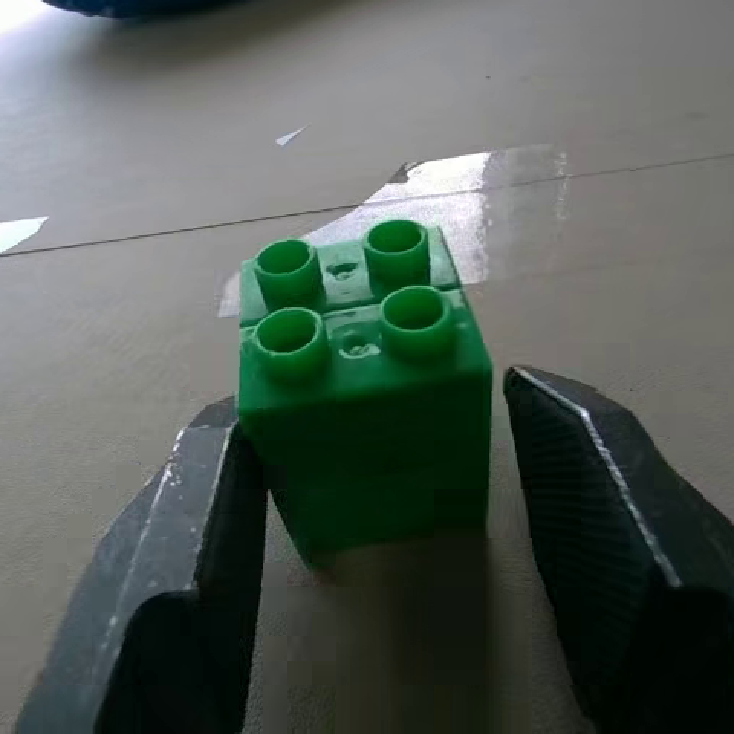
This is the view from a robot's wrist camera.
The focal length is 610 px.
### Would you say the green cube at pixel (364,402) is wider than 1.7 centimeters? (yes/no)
yes

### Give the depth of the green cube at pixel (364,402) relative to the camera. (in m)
0.075 meters

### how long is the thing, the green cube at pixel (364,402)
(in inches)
1.9 inches

